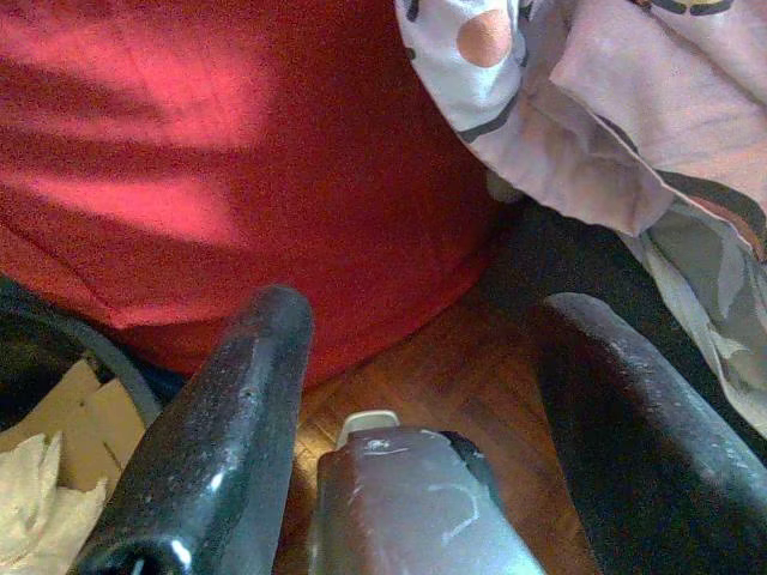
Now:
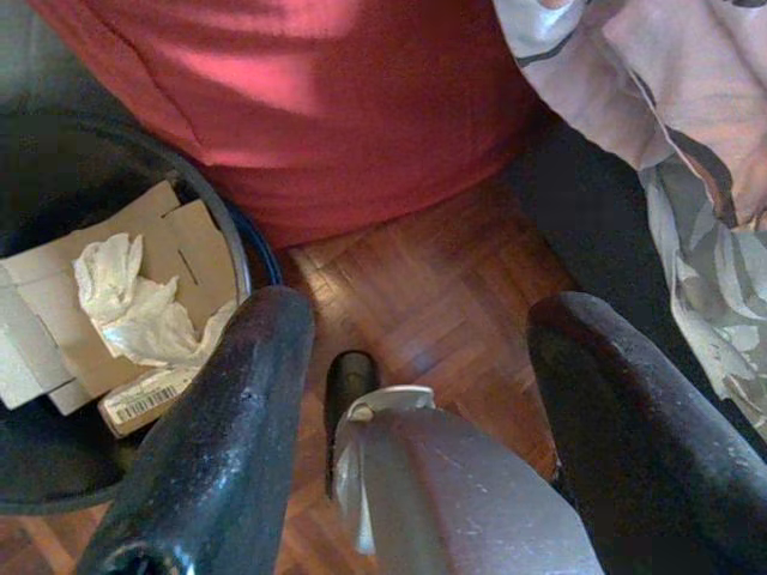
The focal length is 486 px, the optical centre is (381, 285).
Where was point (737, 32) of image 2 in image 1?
[707, 45]
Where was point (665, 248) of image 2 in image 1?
[693, 324]
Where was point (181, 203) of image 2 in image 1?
[102, 383]
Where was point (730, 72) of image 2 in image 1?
[714, 90]
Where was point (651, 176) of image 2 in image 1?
[646, 245]
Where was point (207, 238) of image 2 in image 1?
[137, 421]
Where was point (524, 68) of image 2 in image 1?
[471, 144]
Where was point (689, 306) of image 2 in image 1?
[746, 386]
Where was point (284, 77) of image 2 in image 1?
[188, 201]
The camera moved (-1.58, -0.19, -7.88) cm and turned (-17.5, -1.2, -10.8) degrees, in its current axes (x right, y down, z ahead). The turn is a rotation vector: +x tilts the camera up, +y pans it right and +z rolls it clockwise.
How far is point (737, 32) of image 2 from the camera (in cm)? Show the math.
Same point in image 1: (707, 45)
Lens distortion: small
With the camera's turn undone = (707, 45) rotated by (17.5, 1.2, 10.8) degrees = (859, -95)
Shift in y = -95 − 32 = -127 px
Pixels from centre = -95 − 285 = -380 px
Depth = (focal length × move down − pixels from centre × move ahead) / shift = (486 × (-0.19) − (-380) × (-7.88)) / (-127) = (-92.34 − 2994.4) / (-127) = -3086.74 / (-127) = 24.3 cm
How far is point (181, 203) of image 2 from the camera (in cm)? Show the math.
Same point in image 1: (102, 383)
Lens distortion: small
With the camera's turn undone = (102, 383) rotated by (17.5, 1.2, 10.8) degrees = (116, 181)
Shift in x = 116 − 181 = -65 px
Pixels from centre = 116 − 381 = -265 px
Depth = (focal length × move right − pixels from centre × move ahead) / shift = (486 × (-1.58) − (-265) × (-7.88)) / (-65) = (-767.88 − 2088.2) / (-65) = -2856.08 / (-65) = 43.9 cm
